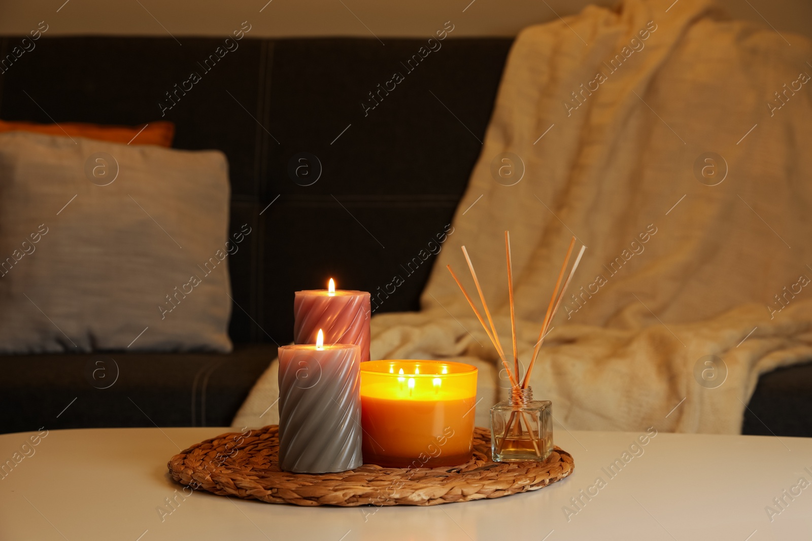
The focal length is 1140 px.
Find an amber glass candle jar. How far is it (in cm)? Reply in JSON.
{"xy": [417, 413], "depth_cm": 101.5}
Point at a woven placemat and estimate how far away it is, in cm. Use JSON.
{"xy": [362, 483], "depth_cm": 95.8}
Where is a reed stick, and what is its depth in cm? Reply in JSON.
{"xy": [511, 305], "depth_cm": 108.8}
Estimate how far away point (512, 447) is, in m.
1.072
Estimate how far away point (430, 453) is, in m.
1.024
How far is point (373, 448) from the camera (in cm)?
102.9
